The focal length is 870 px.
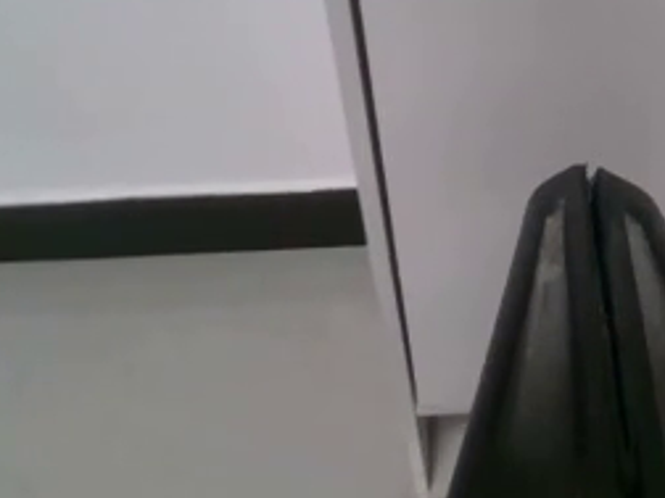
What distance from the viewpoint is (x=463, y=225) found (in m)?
0.35

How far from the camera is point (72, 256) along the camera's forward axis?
0.70 m

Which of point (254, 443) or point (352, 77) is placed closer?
point (352, 77)

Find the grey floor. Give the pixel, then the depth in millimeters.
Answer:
(22, 436), 636 millimeters

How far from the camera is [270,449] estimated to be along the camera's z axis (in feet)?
1.96

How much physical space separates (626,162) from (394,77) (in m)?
0.10

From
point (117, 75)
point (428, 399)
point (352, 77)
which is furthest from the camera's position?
point (117, 75)

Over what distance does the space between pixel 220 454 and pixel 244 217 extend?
0.563 ft

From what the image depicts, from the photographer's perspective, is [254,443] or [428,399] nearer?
[428,399]

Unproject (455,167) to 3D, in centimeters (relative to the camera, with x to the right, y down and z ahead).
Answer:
(4.8, -3.2, 33.0)

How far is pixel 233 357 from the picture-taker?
25.30 inches

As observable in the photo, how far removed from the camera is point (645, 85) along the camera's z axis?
0.29 metres

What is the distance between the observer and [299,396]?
61.7 cm

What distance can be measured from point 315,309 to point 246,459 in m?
0.12

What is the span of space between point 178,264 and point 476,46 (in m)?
0.45

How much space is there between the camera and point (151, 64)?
58.2 centimetres

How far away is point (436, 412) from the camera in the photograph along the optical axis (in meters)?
0.46

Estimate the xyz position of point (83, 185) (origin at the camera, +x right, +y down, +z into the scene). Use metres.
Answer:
(-0.171, -0.046, 0.662)
